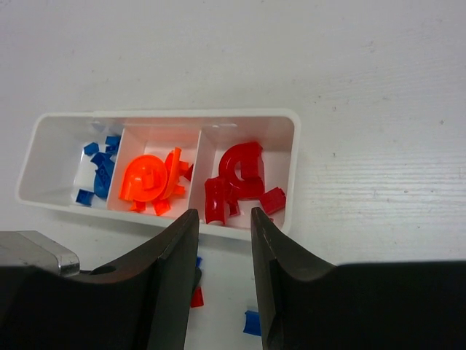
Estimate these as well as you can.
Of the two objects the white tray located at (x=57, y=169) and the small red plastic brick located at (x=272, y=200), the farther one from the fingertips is the white tray.
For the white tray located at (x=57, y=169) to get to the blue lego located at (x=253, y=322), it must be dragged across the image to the right.
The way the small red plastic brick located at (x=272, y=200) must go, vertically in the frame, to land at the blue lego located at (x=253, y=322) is down.
